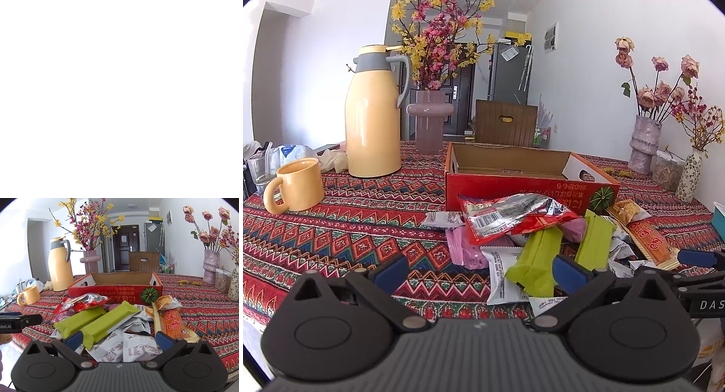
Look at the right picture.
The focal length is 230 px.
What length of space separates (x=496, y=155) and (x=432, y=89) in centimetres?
27.5

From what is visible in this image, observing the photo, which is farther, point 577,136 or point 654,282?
point 577,136

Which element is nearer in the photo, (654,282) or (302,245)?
(654,282)

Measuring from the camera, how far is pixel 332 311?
5.4cm

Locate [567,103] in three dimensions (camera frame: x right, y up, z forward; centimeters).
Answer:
(77.4, 88.2, 178.9)

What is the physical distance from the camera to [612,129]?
3.867ft

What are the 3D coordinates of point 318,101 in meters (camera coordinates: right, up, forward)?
(-2.232, 1.376, 2.261)

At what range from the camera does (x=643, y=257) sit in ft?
0.910

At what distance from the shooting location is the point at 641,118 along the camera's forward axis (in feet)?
2.308

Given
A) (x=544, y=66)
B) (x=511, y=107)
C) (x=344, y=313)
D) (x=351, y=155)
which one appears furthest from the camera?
(x=544, y=66)

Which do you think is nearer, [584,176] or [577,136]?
[584,176]

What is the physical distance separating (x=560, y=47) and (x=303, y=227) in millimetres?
2440

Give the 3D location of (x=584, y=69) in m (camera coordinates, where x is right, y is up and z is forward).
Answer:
(0.816, 1.038, 1.424)

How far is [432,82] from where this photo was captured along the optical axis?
1.846 feet

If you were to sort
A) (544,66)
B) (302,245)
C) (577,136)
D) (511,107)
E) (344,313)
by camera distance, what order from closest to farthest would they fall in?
(344,313)
(302,245)
(511,107)
(577,136)
(544,66)

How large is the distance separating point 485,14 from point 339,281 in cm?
476.3

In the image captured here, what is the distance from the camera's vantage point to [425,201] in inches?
15.61

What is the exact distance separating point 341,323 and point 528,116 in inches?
57.41

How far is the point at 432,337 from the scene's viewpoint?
0.052 metres

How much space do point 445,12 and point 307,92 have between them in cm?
305.7

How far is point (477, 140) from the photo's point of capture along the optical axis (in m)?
1.392

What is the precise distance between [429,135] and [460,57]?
272 mm

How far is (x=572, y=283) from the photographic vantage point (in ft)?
0.360
